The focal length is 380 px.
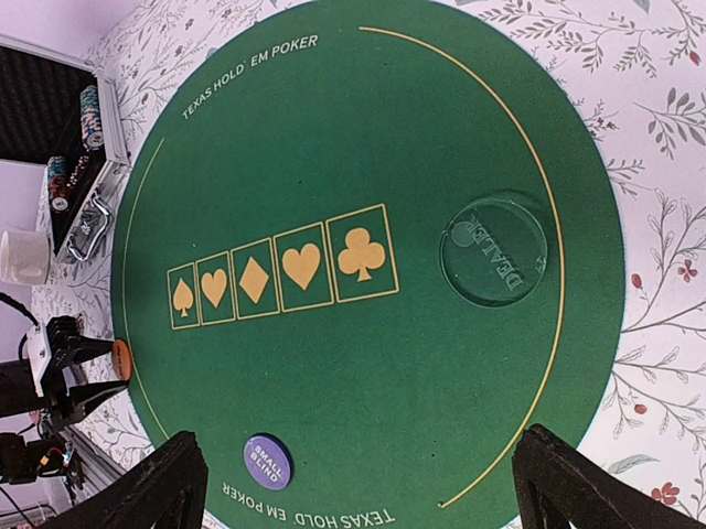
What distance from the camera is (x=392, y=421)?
0.219 m

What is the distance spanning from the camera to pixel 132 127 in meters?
0.394

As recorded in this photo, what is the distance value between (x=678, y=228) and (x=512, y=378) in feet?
0.417

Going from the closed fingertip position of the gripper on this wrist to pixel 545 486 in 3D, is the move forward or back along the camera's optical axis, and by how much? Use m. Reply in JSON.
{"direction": "back", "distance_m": 0.017}

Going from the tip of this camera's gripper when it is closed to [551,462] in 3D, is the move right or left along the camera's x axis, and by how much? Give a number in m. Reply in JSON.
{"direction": "right", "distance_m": 0.046}

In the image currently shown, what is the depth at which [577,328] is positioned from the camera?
17.5cm

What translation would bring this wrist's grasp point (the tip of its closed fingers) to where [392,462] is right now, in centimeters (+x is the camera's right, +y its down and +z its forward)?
(2.2, 7.5, 12.3)

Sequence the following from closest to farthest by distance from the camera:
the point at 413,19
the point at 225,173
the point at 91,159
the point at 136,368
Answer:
the point at 413,19, the point at 225,173, the point at 136,368, the point at 91,159

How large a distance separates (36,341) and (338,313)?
281 mm

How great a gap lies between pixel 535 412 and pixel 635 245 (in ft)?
0.351

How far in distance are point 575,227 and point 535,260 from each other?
0.029m

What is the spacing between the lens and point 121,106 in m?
0.419

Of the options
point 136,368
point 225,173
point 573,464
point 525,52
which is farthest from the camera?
point 136,368

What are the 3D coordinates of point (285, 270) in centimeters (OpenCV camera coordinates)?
(-4.9, 0.5, 26.2)

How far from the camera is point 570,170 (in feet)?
0.592

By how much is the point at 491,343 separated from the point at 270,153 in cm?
20.6

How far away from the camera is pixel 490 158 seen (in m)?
0.202

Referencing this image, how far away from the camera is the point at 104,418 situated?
1.298 feet

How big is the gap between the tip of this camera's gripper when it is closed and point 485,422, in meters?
0.129

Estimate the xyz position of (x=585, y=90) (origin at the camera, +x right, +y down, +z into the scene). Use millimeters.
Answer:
(136, -102, 177)

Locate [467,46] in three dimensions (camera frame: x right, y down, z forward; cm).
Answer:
(7.3, -14.1, 21.1)

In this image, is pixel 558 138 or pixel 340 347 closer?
pixel 558 138

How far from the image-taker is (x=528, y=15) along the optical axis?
19.3cm

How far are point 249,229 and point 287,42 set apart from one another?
16.5cm

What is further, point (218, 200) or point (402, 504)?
point (218, 200)

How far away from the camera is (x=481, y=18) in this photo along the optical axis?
207mm

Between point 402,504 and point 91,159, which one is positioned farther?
point 91,159
